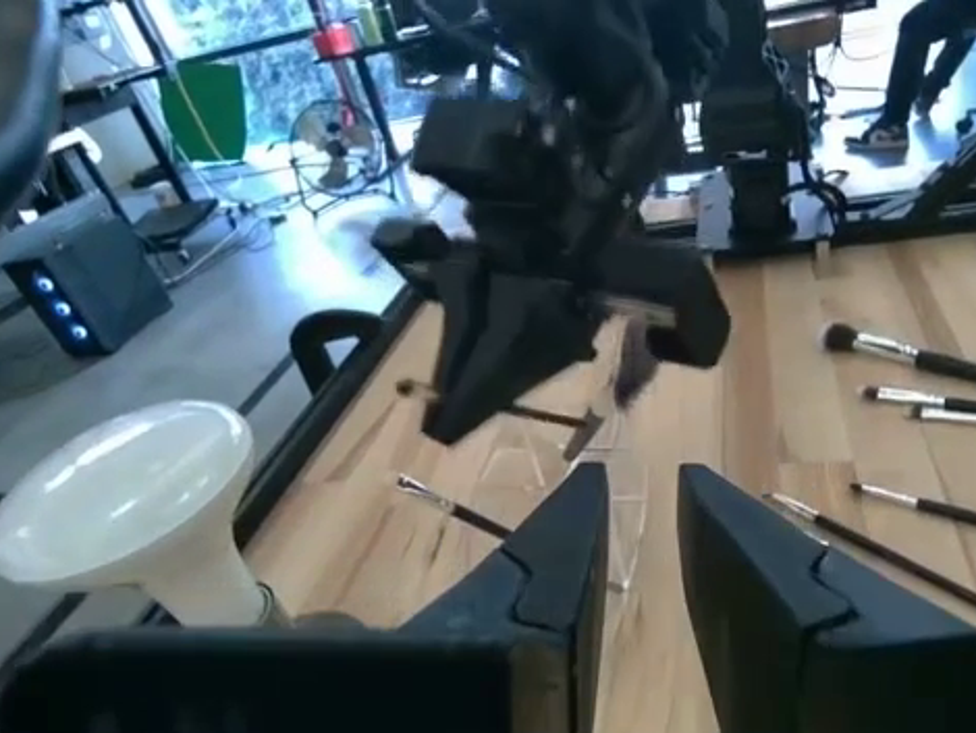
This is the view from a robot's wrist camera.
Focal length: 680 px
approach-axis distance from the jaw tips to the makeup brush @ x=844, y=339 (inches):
14.9
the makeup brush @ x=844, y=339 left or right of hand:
right
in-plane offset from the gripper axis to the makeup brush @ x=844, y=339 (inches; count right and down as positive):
(7.1, 3.3)
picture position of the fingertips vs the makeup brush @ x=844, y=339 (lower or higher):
lower
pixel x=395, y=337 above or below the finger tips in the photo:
above
